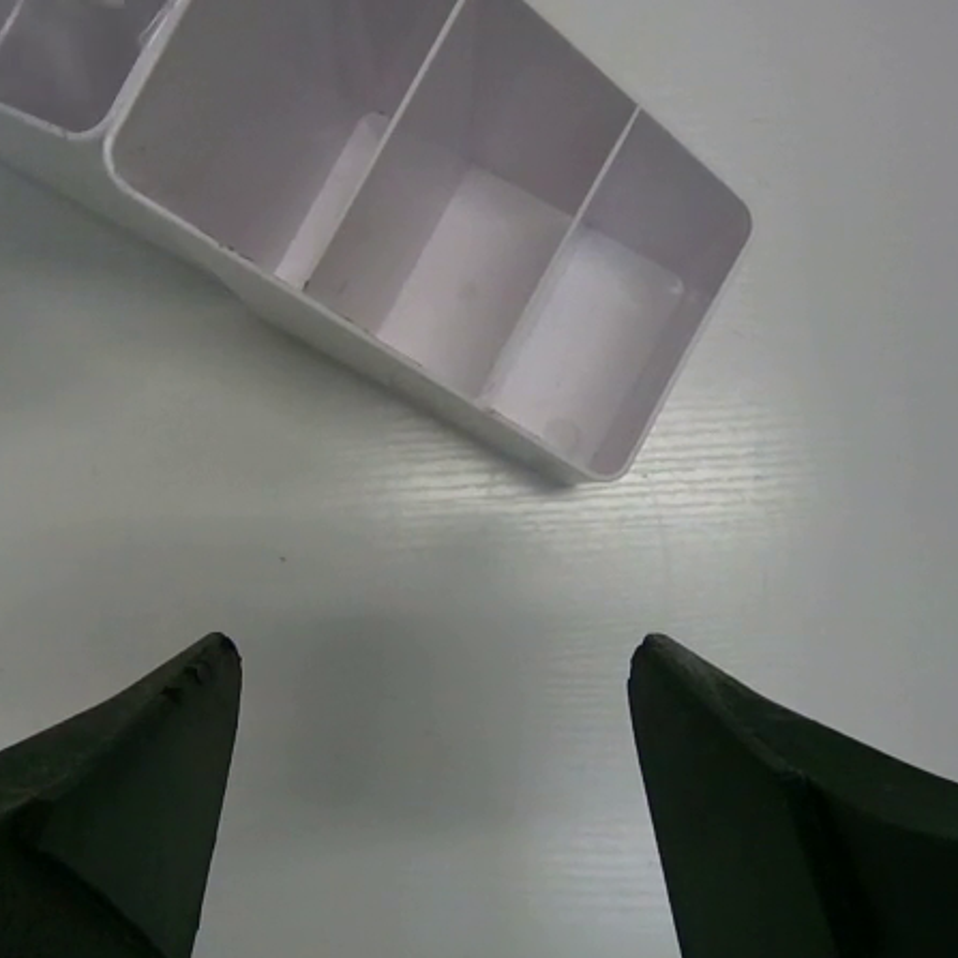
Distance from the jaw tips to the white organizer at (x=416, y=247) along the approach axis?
195 millimetres
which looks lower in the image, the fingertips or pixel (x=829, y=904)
Pixel (x=829, y=904)
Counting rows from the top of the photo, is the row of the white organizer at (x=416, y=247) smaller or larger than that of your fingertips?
Smaller
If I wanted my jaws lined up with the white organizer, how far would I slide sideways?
Left: 6 millimetres
